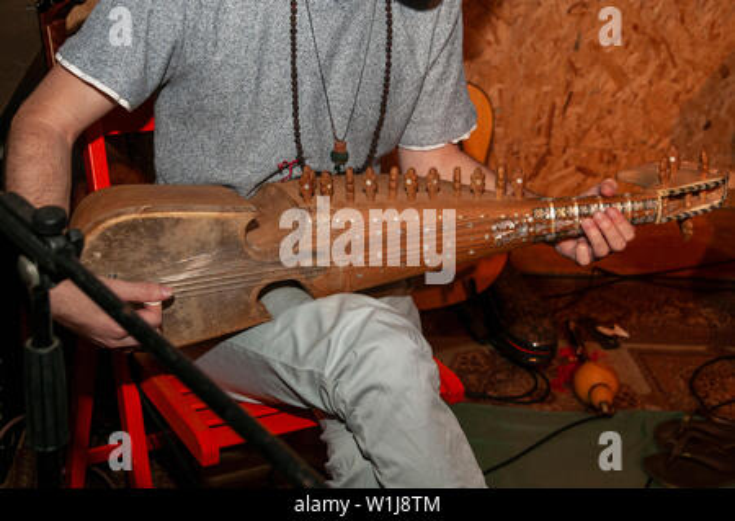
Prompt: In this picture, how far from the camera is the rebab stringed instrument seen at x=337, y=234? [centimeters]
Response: 143.7 centimeters from the camera.

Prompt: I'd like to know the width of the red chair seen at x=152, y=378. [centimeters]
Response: It measures about 49.3 centimeters.

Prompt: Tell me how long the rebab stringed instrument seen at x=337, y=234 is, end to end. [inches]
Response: It comes to about 33.7 inches.

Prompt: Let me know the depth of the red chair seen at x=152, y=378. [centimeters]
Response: 153.9 centimeters from the camera.

